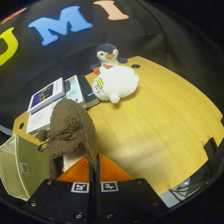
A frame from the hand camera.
The z-distance from the camera to the penguin plush at (108, 56) is 38.0 centimetres.
Of the storage box at (19, 165) and the white plush toy at (115, 82), the one in front from the camera's view is the storage box.
Along the camera's viewing axis, the wooden table at (160, 130) is 30.5 centimetres out.
Taking depth into account, the penguin plush at (108, 56) and the spot at (159, 109) are 32.2 centimetres apart.
Measured from the camera, the spot at (110, 153) is 30.0 centimetres away.
The camera sees the spot at (83, 65) at a depth of 62.2 centimetres.
Taking depth into account, the storage box at (19, 165) and the spot at (34, 87) are 64.6 centimetres apart.
Between the spot at (17, 120) and the spot at (159, 109), the nearer to the camera turns out to be the spot at (159, 109).
